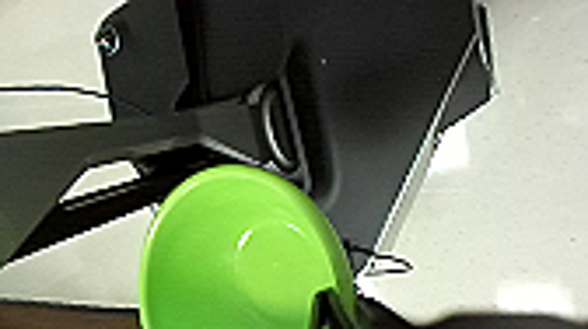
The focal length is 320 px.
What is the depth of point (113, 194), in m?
0.28
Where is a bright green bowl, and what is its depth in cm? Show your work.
Position in the image: (243, 253)
Endpoints: (145, 246), (341, 246)
Span in the image = 341 − 145 = 196 px
Actual span ≈ 10.7 cm
Distance from the camera = focal length × actual span / span in the image = 320 × 10.7 / 196 = 17.5 cm
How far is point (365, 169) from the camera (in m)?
0.41
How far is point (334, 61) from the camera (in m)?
0.41
